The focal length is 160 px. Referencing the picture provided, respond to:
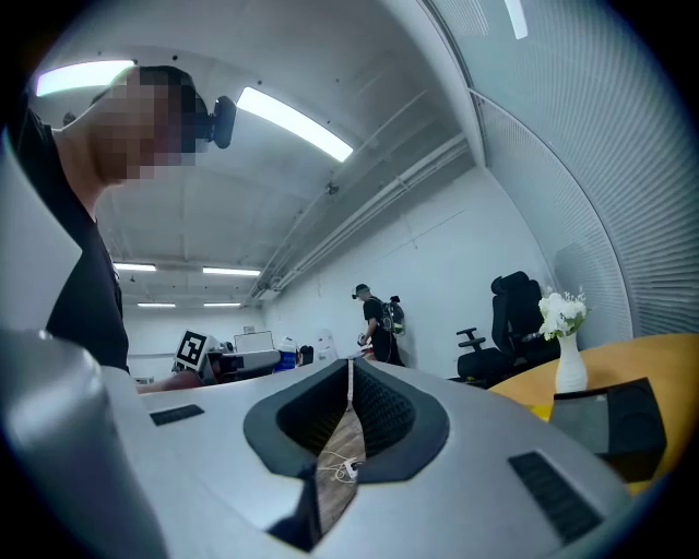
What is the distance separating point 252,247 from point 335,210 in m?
2.27

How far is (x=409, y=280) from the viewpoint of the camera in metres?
2.36

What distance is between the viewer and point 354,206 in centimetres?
295.5

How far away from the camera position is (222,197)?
2.28 meters

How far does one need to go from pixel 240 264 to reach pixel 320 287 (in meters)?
2.50

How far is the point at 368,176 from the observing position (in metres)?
2.66

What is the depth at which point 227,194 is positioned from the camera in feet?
7.51

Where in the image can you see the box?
(605, 420)

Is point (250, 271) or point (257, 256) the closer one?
point (250, 271)

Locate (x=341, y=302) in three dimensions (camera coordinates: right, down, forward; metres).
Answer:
(-0.188, 0.503, 3.330)

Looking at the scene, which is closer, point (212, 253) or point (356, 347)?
point (356, 347)

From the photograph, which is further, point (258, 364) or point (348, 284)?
point (348, 284)

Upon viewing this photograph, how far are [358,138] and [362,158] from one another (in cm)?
32.0

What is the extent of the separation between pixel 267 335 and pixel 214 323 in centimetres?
230.1

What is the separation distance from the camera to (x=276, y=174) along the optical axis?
230.4cm

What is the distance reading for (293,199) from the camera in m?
2.90

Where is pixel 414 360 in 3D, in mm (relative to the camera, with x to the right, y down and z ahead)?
(943, 1220, 2205)

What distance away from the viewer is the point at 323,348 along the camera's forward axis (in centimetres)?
331.9
